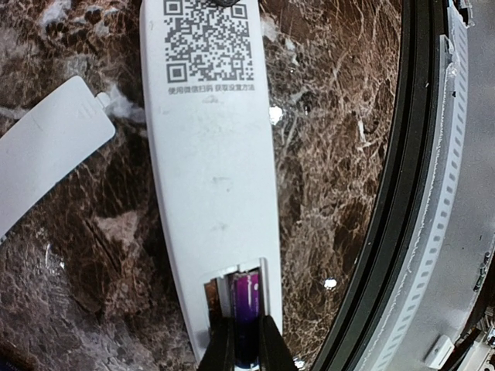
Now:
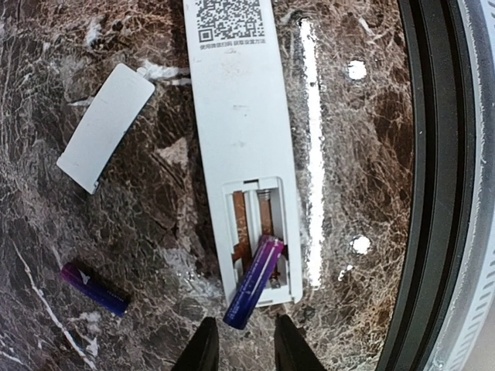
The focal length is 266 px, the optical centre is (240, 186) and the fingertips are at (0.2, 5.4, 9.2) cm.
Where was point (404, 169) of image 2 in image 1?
[345, 275]
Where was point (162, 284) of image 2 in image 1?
[75, 363]
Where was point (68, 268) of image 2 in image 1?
out of view
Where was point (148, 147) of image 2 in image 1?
[83, 210]
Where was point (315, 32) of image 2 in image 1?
[318, 123]
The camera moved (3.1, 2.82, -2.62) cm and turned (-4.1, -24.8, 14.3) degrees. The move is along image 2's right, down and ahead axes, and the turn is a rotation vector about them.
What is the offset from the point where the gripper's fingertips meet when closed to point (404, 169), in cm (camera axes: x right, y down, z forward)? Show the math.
Match in image 1: (345, 275)
Lens distortion: large, but it has little effect on this depth
With the camera's turn undone = (345, 275) rotated by (4.1, 24.8, -14.3) degrees = (539, 227)
Shift in x = 539 - 404 = 135 px
Pixels from centre = 539 - 240 = 299 px
Depth = (focal length * move right - pixels from centre * move ahead) / shift = (266 * 3.1 - 299 * (-2.62)) / 135 = (824.6 - (-783.38)) / 135 = 1607.98 / 135 = 11.9 cm
Right of the camera ≈ 8.5 cm
Down from the camera ≈ -0.9 cm
From the fingertips = (right, down, depth) - fingertips = (8.5, -0.9, 11.9) - (0.2, 5.4, 9.2) = (8.3, -6.3, 2.7) cm
Between the fingers? no
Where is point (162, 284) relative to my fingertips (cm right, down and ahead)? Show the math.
Match in image 1: (75, 363)
Lens distortion: too large to triangulate
Estimated depth ≈ 13.0 cm
Right of the camera ≈ -4.1 cm
Down from the camera ≈ 5.2 cm
From the fingertips = (right, down, depth) - fingertips = (-4.1, 5.2, 13.0) - (0.2, 5.4, 9.2) = (-4.3, -0.2, 3.8) cm
Between the fingers? no
